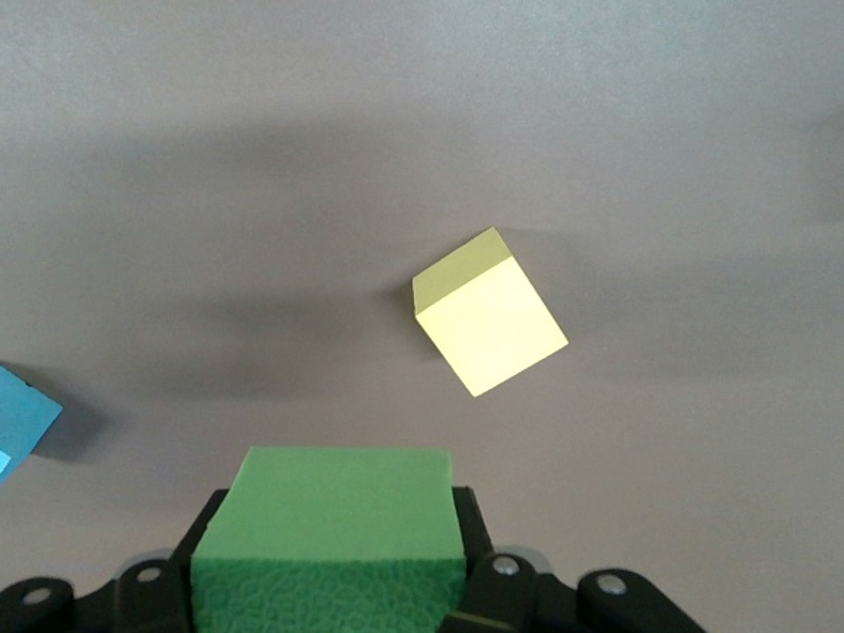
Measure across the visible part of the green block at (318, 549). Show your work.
Real size ≈ 5.8 cm
Edges: (196, 549), (462, 549)
Size in the image = 462 − 196 = 266 px
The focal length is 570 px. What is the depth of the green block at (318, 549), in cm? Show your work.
Depth = focal length × real size ÷ size in the image = 570 × 5.8 ÷ 266 = 12.4 cm
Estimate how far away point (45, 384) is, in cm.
40.5
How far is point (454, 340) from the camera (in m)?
0.303
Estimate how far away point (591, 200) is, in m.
0.332
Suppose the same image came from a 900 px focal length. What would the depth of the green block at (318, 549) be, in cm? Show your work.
Depth = focal length × real size ÷ size in the image = 900 × 5.8 ÷ 266 = 19.6 cm
